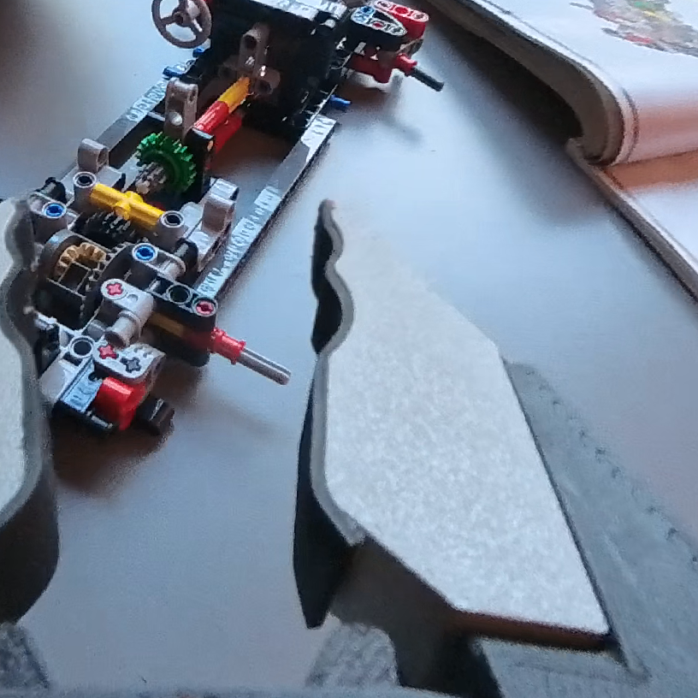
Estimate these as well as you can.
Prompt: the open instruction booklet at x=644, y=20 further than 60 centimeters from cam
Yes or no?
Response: No.

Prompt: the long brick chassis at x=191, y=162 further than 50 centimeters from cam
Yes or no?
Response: No.

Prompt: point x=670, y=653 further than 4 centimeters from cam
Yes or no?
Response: Yes.

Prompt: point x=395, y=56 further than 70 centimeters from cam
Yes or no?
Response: No.

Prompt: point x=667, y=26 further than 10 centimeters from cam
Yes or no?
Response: Yes.

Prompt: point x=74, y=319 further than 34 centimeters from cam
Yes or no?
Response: No.

